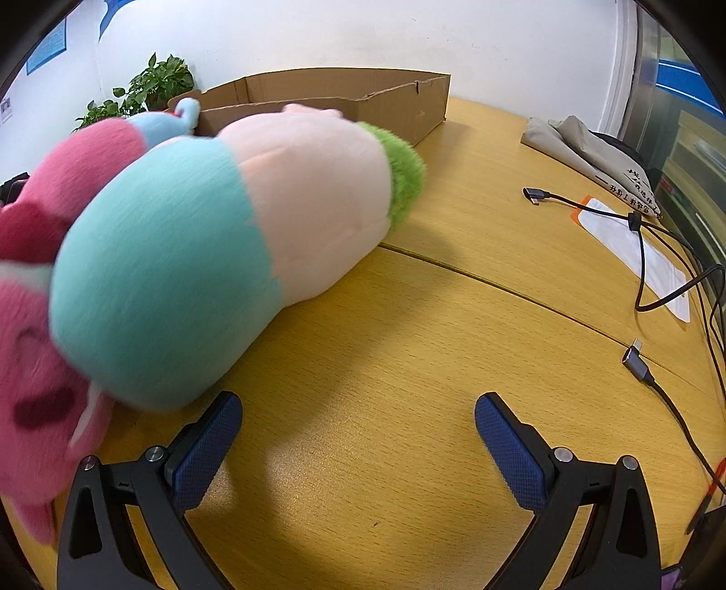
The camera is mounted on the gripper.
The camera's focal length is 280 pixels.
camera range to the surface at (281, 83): 44.3cm
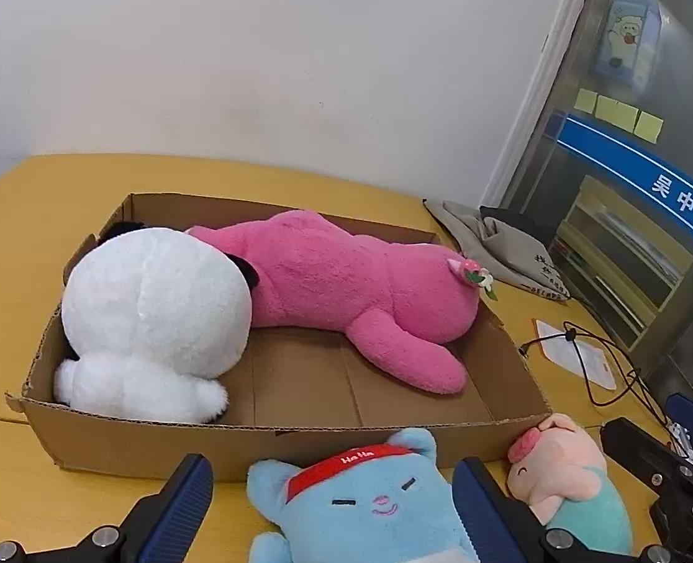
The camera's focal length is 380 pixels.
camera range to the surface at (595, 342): 68.4cm
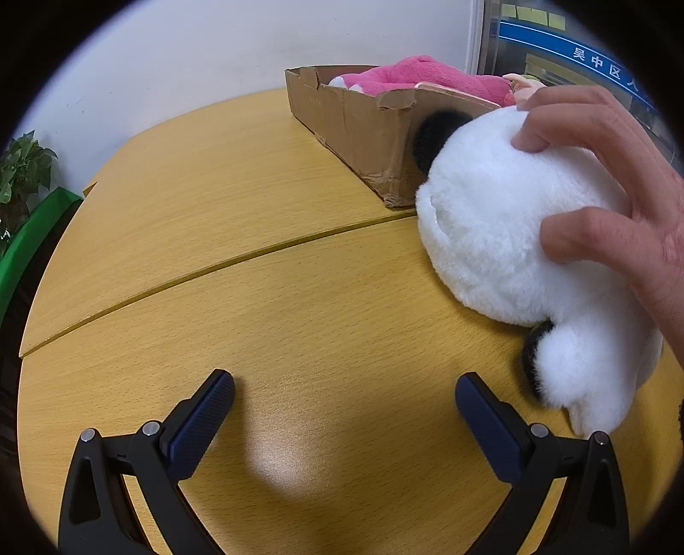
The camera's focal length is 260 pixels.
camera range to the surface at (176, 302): 15.6cm
